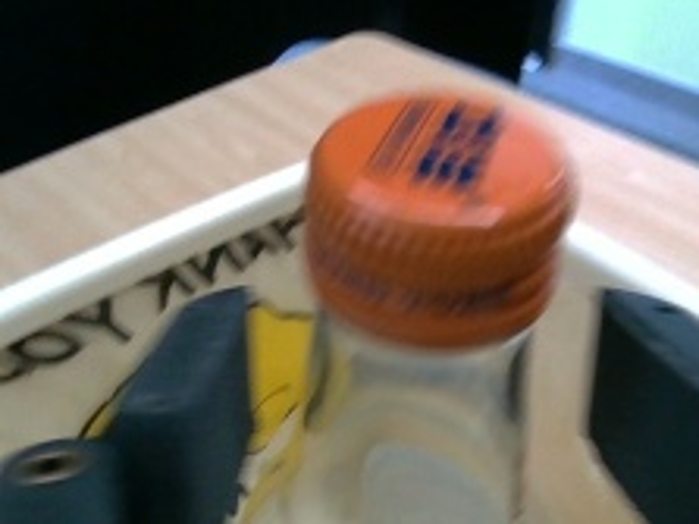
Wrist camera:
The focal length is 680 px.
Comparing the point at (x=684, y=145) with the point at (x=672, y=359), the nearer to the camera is the point at (x=672, y=359).
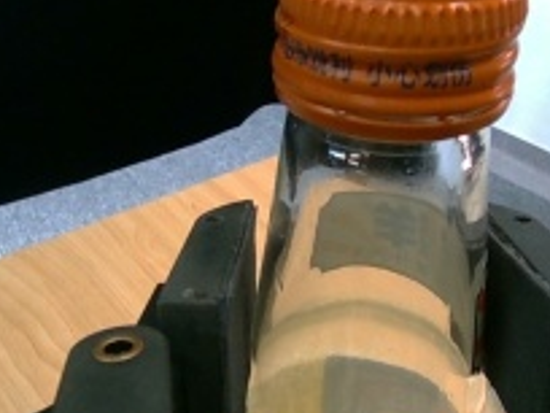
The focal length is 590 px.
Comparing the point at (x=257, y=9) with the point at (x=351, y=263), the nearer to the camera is the point at (x=351, y=263).
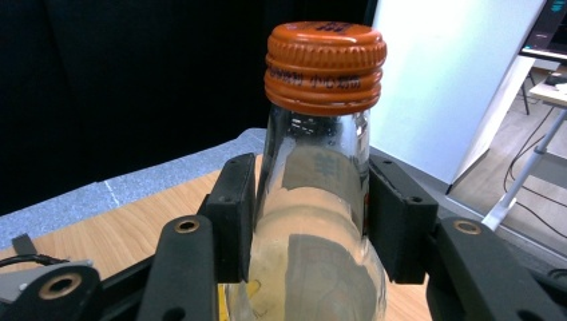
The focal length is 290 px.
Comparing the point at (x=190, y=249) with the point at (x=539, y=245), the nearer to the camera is the point at (x=190, y=249).
